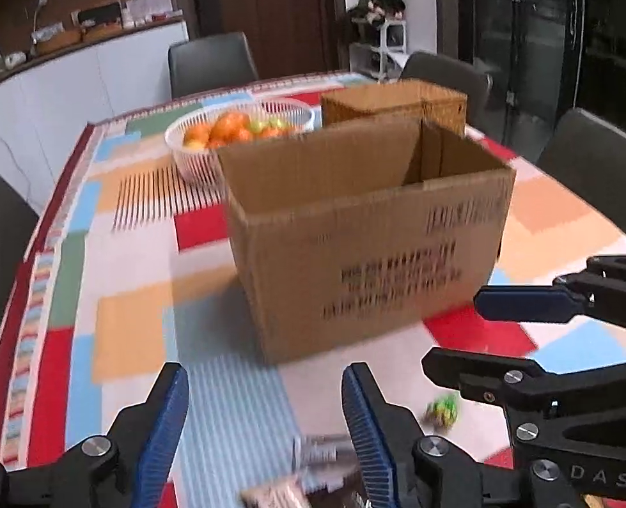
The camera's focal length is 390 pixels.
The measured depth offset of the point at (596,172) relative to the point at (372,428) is fifty-one centimetres.
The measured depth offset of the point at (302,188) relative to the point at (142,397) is nine centimetres.
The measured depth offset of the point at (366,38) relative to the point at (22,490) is two hundred five centimetres.
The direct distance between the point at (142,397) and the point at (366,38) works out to two hundred thirty-five centimetres.
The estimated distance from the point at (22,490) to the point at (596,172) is eighty-four centimetres.
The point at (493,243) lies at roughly thirty-three centimetres from the camera.
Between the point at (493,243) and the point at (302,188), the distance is twenty centimetres.
